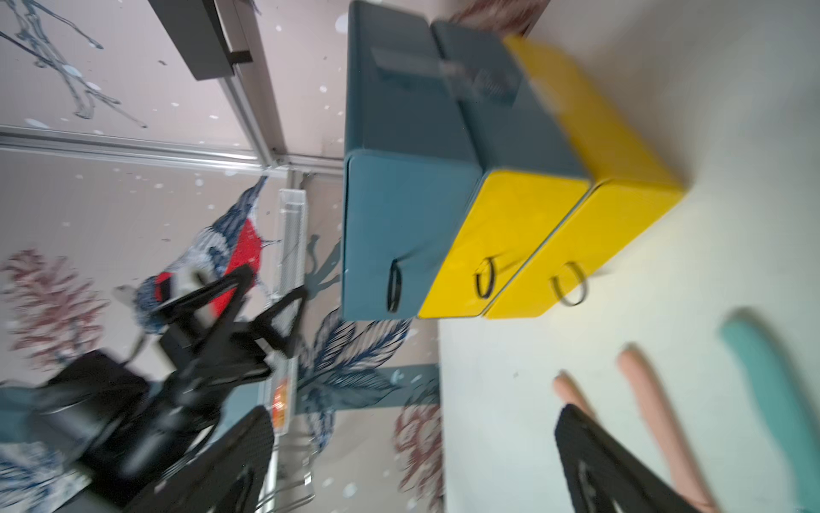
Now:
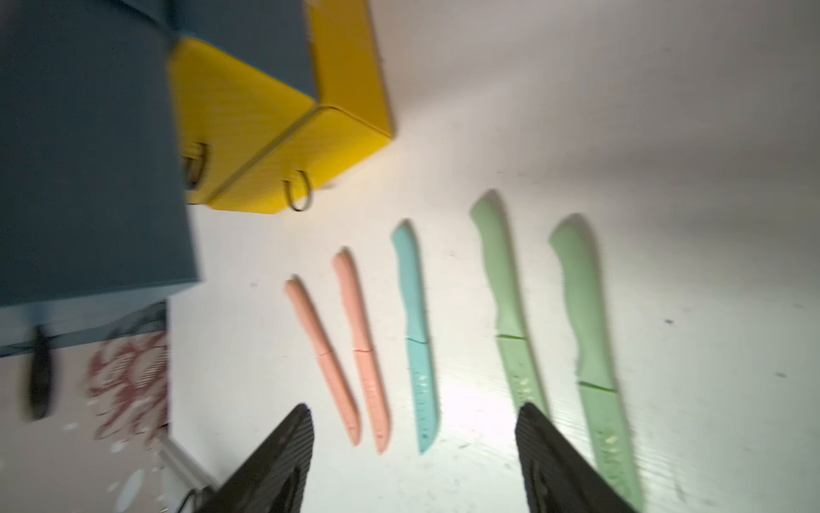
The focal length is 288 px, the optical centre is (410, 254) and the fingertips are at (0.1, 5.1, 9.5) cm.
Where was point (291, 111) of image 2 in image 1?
[566, 202]
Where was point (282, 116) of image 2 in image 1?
[557, 210]
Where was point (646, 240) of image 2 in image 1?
out of view
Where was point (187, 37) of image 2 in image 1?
[490, 173]
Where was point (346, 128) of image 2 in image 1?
[623, 198]
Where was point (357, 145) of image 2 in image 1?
[638, 213]
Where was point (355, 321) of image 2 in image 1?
[670, 450]
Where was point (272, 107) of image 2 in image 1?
[549, 205]
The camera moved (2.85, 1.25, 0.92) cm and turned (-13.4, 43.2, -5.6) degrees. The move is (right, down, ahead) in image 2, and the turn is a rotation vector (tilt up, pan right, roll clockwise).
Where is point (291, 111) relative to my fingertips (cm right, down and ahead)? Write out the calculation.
Same point in image 1: (566, 202)
Lens distortion: small
Without the rotation = (566, 202) rotated by (13.4, -43.2, 5.6) degrees = (343, 139)
Disparity in x = 343 - 291 = 52 px
Pixels from centre = 343 - 410 = -67 px
Depth = (focal length * move right - pixels from centre * move ahead) / disparity = (288 * 2.85 - (-67) * 0.92) / 52 = (820.8 - (-61.64)) / 52 = 882.44 / 52 = 17.0 cm
Right of the camera ~ -7.0 cm
Down from the camera ~ -7.8 cm
From the fingertips = (right, down, depth) - fingertips = (-7.0, -7.8, 17.0) - (0.1, 5.1, 9.5) = (-7.1, -12.9, 7.5) cm
Between the fingers? no
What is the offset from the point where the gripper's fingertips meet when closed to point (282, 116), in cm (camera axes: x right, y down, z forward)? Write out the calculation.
Same point in image 1: (557, 210)
Lens distortion: small
Without the rotation = (557, 210) rotated by (13.4, -43.2, 5.6) degrees = (335, 145)
Disparity in x = 335 - 282 = 53 px
Pixels from centre = 335 - 410 = -75 px
Depth = (focal length * move right - pixels from centre * move ahead) / disparity = (288 * 2.85 - (-75) * 0.92) / 53 = (820.8 - (-69)) / 53 = 889.8 / 53 = 16.8 cm
Right of the camera ~ -7.5 cm
Down from the camera ~ -7.5 cm
From the fingertips = (right, down, depth) - fingertips = (-7.5, -7.5, 16.8) - (0.1, 5.1, 9.5) = (-7.6, -12.6, 7.3) cm
Between the fingers? no
